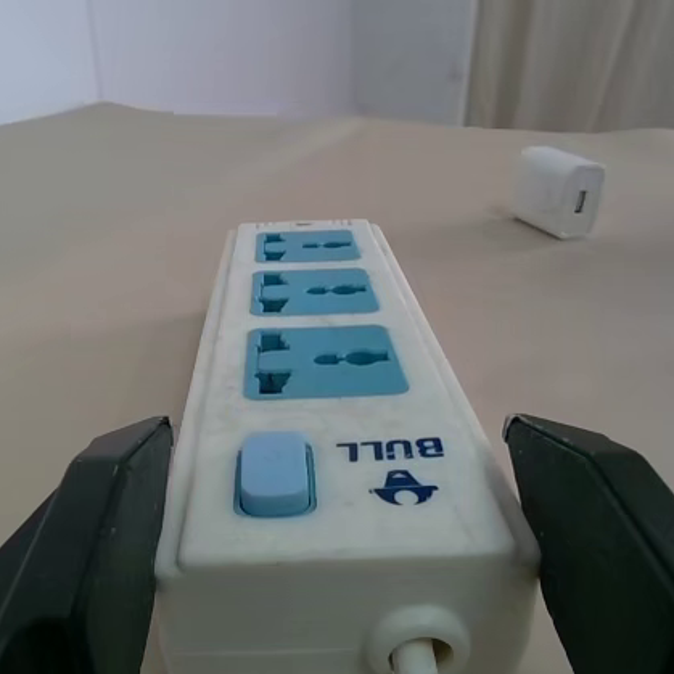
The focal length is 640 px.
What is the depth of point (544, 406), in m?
0.18
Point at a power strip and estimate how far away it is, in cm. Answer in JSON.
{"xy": [343, 526], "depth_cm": 9.1}
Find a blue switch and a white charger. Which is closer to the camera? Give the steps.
Blue switch: at (274, 459), depth ≈ 10.0 cm
White charger: at (557, 200), depth ≈ 29.8 cm
Compare the depths: 10.0 < 29.8
Answer: blue switch
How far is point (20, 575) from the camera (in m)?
0.06
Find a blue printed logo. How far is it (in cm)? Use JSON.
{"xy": [399, 481], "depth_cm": 9.9}
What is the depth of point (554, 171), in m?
0.30
